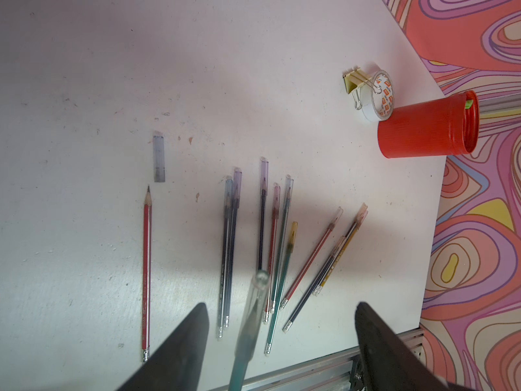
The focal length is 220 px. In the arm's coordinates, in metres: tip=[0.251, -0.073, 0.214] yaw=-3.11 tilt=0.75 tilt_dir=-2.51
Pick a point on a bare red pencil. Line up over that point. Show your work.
Bare red pencil: pixel (146, 270)
Where the gripper would land: (175, 228)
Error right in the image ≈ -0.032 m
Error up in the image ≈ -0.039 m
Image right, in the arm's axes = (cos(yaw), sin(yaw)) = (cos(-3.11), sin(-3.11)) = (-1.000, -0.032)
Image up, in the arm's axes = (-sin(yaw), cos(yaw)) = (0.032, -1.000)
Move = error right * image right + error up * image up = -0.032 * (-1.000, -0.032) + (-0.039) * (0.032, -1.000) = (0.031, 0.040) m
Target = tip + move = (0.251, -0.073) + (0.031, 0.040) = (0.282, -0.033) m
Length of the move = sqrt(0.031^2 + 0.040^2) = 0.051 m
Lined up before the move (within 0.02 m)? 0.051 >= 0.02, so no
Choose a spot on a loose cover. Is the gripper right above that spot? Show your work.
Loose cover: pixel (159, 157)
Where the gripper would land: (175, 228)
Error right in the image ≈ -0.015 m
Error up in the image ≈ 0.076 m
Image right, in the arm's axes = (cos(yaw), sin(yaw)) = (cos(-3.11), sin(-3.11)) = (-1.000, -0.032)
Image up, in the arm's axes = (-sin(yaw), cos(yaw)) = (0.032, -1.000)
Move = error right * image right + error up * image up = -0.015 * (-1.000, -0.032) + 0.076 * (0.032, -1.000) = (0.017, -0.076) m
Target = tip + move = (0.251, -0.073) + (0.017, -0.076) = (0.268, -0.149) m
Length of the move = sqrt(0.017^2 + (-0.076)^2) = 0.078 m
Lined up (within 0.02 m)? 0.078 >= 0.02, so no
